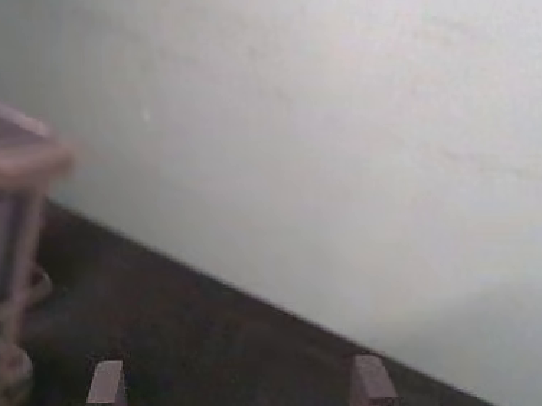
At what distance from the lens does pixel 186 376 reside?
0.406m

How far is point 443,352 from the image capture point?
2.704 feet

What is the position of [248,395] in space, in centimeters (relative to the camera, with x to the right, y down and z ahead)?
(-1.7, 13.6, 41.2)

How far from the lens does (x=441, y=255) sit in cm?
78.7

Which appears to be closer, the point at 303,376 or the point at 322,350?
the point at 303,376

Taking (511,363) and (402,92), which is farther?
(511,363)

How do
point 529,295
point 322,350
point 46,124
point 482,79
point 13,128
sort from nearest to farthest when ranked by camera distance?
1. point 13,128
2. point 322,350
3. point 482,79
4. point 529,295
5. point 46,124

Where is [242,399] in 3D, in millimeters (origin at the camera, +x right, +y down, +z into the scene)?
(-21, 138, 407)

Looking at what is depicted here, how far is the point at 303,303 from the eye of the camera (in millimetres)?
853

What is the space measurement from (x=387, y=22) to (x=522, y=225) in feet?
1.002

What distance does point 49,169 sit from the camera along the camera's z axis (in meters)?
0.253

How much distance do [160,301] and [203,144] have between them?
38.5 cm

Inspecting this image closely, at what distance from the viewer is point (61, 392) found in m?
0.351

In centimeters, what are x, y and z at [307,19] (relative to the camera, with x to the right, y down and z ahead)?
(4.7, -24.0, 73.8)

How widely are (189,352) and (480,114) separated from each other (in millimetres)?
488

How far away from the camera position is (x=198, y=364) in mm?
420

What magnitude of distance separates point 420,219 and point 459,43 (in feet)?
0.750

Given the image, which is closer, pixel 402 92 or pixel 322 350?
pixel 322 350

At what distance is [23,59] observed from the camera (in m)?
0.848

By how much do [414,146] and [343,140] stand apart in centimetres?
8.9

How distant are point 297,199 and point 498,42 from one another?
31.8cm

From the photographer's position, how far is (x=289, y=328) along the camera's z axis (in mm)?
499

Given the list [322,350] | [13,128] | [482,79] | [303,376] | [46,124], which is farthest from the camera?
[46,124]
